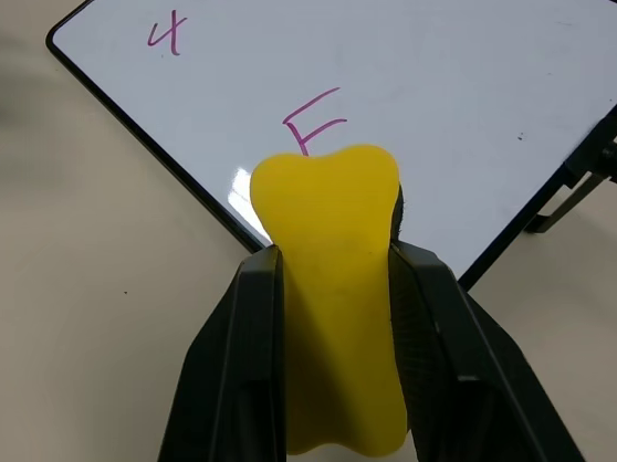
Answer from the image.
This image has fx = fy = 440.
what depth is the eraser at x=330, y=289 at
In m, please. Tell me briefly.
Answer: About 0.093 metres.
Which of the point at x=362, y=248 and the point at x=473, y=86 is at the front, depth-wise? Answer in a sentence.
Answer: The point at x=362, y=248 is nearer.
Tell me how far it is between the point at x=420, y=136 and the eraser at x=330, y=289. In m, please. Answer in a sentence.
Answer: It comes to 0.124 metres.
Compute the norm of the vector from the point at x=250, y=154 to the point at x=269, y=224. In m, please. Tell me briefly.
Answer: About 0.114 metres, straight-line.
How far back from the lens is the point at x=321, y=416 in m? Tell me briefly.
Answer: Close to 0.092 metres.
Say the depth of the point at x=269, y=224. In m, please. Tell me briefly.
Answer: About 0.099 metres from the camera.
